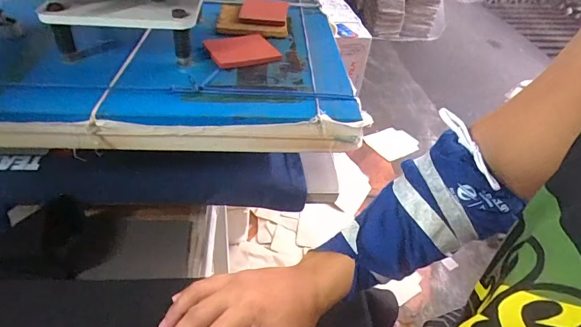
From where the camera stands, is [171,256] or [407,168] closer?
[407,168]

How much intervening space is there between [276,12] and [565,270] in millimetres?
579

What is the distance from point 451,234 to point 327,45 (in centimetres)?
37.9

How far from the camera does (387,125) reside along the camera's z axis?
2.48 m

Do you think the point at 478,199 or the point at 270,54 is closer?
the point at 478,199

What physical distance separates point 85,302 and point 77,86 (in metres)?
0.25

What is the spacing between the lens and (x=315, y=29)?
668mm

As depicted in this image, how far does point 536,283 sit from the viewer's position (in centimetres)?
19.6

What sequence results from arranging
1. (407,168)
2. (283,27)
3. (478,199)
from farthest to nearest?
1. (283,27)
2. (407,168)
3. (478,199)

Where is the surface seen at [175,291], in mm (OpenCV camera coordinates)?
(-119, 132, 405)

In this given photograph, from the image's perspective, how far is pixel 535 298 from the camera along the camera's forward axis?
0.19 metres

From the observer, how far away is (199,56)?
1.820 feet

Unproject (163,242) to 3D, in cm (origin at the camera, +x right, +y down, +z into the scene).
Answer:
(-18.7, 11.7, 57.6)

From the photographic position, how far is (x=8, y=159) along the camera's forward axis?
0.54 meters

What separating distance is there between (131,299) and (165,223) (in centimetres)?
20.7

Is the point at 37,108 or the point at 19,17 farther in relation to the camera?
the point at 19,17

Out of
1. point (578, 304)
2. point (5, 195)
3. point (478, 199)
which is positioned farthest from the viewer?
point (5, 195)

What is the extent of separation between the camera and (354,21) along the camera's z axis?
181.8 cm

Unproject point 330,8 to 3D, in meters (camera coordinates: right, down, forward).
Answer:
(0.187, -0.725, 1.854)

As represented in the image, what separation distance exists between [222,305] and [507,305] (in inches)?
9.19

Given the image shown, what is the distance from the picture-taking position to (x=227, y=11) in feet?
2.13

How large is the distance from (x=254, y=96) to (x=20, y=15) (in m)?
0.36

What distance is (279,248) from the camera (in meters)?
1.59
